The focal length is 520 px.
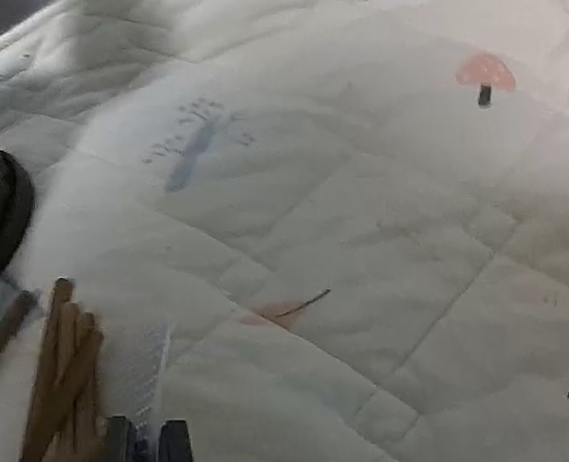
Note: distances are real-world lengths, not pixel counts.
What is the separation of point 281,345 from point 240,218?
5.8cm

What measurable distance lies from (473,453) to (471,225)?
79 millimetres

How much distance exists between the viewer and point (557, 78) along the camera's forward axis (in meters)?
0.208

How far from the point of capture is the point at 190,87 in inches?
10.47

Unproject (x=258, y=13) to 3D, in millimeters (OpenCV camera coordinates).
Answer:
(-9, -120, 272)

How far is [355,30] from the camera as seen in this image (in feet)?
0.837

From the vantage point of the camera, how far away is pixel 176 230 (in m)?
0.212

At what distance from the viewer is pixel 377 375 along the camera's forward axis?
15.8 centimetres

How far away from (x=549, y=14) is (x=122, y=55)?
0.241 m

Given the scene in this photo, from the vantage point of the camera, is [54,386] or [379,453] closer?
[379,453]

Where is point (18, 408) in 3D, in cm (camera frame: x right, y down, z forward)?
(-10.3, 7.0, 17.8)

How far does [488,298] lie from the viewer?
0.163 m

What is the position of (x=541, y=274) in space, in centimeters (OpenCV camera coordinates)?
(8.9, 1.2, 16.3)

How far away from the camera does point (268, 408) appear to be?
159 mm

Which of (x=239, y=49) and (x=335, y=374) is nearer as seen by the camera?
(x=335, y=374)

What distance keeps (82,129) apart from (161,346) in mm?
152

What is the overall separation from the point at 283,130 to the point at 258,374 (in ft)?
0.363

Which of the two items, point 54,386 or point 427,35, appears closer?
point 54,386

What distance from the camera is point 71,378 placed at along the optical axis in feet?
0.573

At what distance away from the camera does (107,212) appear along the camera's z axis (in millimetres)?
229

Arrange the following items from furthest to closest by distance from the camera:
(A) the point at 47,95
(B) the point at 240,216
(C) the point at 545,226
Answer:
(A) the point at 47,95, (B) the point at 240,216, (C) the point at 545,226

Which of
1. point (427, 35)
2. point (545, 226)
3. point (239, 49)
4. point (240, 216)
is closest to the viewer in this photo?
point (545, 226)

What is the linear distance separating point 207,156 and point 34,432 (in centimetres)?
13.9
